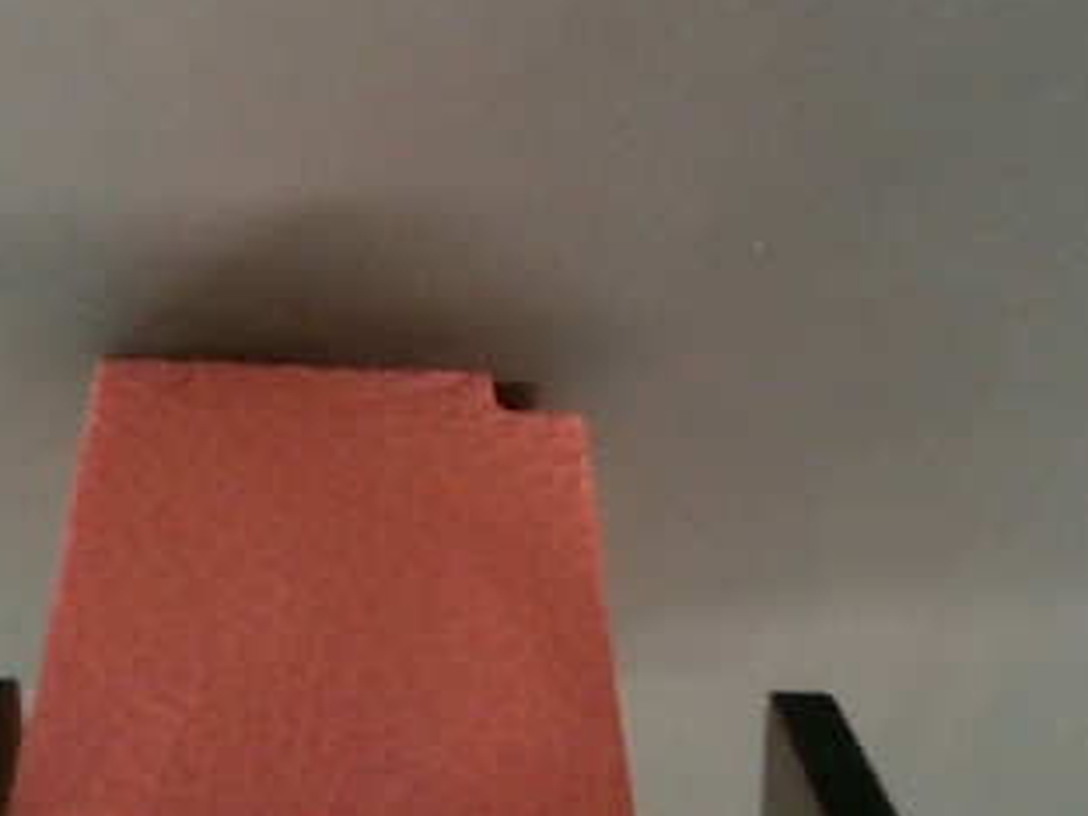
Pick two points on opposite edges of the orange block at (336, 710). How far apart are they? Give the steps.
True size ~ 5.8 cm
Edge pixels: (33, 710), (617, 710)
Apparent size = 617 - 33 = 584 px
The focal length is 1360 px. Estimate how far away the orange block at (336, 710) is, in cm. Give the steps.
Distance from the camera = focal length * true size / apparent size = 1360 * 5.8 / 584 = 13.5 cm
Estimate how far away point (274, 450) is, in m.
0.158
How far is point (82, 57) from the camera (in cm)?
13.4
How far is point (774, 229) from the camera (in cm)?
15.5
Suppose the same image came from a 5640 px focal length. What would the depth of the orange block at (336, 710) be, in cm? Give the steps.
Distance from the camera = focal length * true size / apparent size = 5640 * 5.8 / 584 = 56.0 cm
